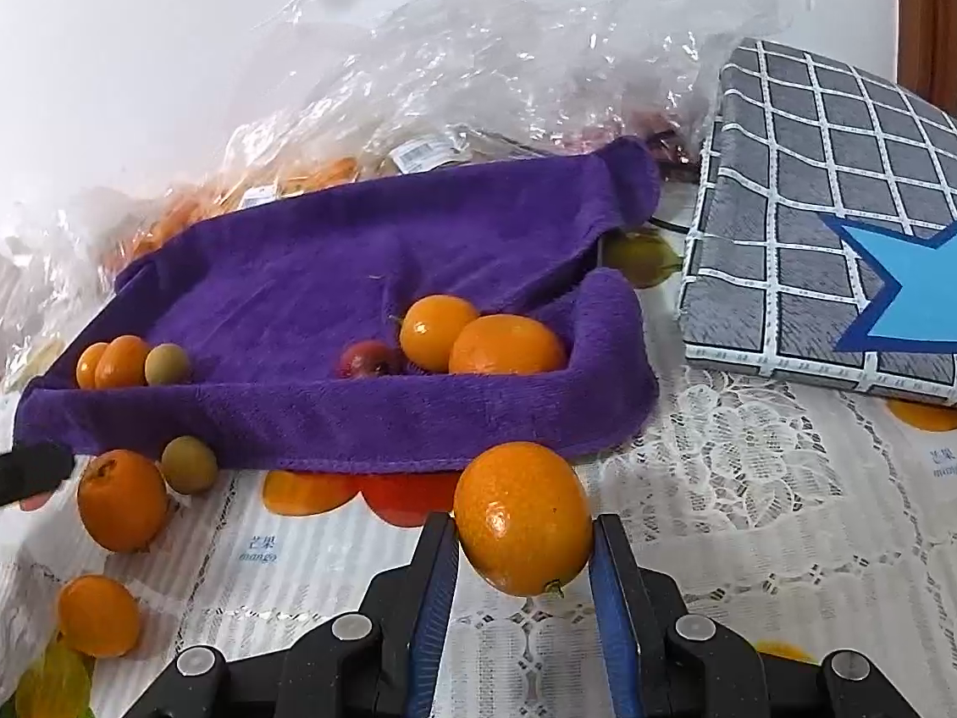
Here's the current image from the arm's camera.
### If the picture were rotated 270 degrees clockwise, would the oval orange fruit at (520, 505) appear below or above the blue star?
Below

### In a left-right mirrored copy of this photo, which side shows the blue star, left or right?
Left

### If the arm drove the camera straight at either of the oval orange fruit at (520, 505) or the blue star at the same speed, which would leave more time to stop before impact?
The blue star

